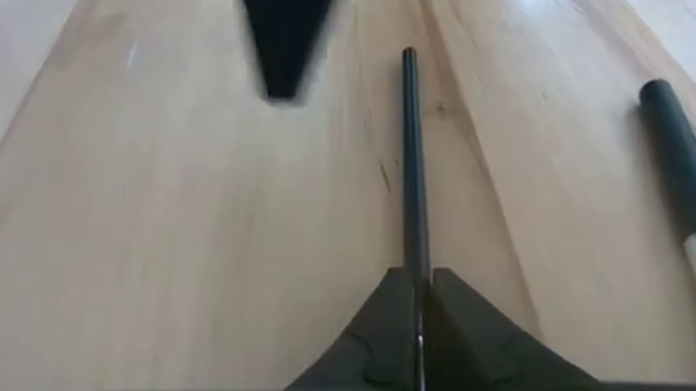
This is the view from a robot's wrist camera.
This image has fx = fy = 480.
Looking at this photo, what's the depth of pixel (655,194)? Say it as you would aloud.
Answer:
thirteen centimetres
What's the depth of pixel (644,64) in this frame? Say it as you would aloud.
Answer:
sixteen centimetres
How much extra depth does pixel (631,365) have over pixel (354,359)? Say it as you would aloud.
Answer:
three centimetres
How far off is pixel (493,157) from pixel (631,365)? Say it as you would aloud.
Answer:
six centimetres
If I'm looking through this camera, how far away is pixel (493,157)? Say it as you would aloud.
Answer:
thirteen centimetres
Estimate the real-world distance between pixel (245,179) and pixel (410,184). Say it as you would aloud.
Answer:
four centimetres
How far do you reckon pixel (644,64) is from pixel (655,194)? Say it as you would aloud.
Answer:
six centimetres
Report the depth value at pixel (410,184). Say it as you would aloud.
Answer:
twelve centimetres
